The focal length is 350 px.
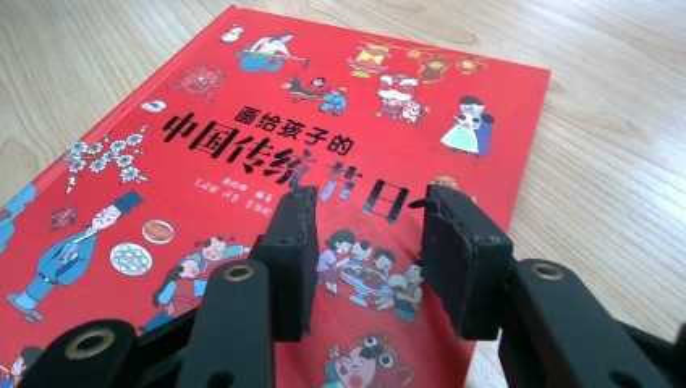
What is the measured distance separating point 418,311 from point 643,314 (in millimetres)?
69

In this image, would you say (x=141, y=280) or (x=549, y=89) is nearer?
(x=141, y=280)

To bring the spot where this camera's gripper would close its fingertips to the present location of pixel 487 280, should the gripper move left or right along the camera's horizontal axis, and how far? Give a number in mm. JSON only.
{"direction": "right", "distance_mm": 20}

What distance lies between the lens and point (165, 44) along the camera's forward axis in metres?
0.21

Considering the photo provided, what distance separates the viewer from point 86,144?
0.499 ft

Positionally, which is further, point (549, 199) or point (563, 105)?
point (563, 105)

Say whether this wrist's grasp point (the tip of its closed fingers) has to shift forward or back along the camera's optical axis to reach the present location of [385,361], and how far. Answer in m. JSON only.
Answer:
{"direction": "back", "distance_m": 0.017}

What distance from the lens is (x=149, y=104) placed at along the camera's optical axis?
16.3cm

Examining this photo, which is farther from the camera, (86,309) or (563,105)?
(563,105)

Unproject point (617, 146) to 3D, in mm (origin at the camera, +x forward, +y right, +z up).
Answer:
(140, 110, 19)

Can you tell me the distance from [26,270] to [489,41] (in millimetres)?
223

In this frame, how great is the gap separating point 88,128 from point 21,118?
0.04 metres

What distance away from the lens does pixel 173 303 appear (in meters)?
0.11

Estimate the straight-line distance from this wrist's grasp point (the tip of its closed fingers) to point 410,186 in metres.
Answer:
0.02

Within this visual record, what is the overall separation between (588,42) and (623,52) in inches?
0.63

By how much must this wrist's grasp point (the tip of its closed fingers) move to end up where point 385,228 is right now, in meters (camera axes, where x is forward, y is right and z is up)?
(0.004, 0.006, -0.005)

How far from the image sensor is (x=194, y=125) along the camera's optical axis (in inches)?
5.97

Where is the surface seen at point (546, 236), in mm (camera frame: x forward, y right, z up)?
(122, 71, -15)

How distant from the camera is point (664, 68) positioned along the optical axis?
161 millimetres

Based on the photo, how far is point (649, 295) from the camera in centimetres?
10.9

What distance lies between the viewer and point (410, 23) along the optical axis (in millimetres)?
199

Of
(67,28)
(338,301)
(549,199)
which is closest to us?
(338,301)

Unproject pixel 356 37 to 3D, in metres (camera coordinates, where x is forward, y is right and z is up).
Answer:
(0.176, 0.007, 0.078)

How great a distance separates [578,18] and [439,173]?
140 millimetres

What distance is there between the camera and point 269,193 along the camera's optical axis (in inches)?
5.06

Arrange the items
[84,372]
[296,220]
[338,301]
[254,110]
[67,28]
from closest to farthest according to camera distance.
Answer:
1. [84,372]
2. [296,220]
3. [338,301]
4. [254,110]
5. [67,28]

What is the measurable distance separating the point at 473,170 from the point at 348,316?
0.07 metres
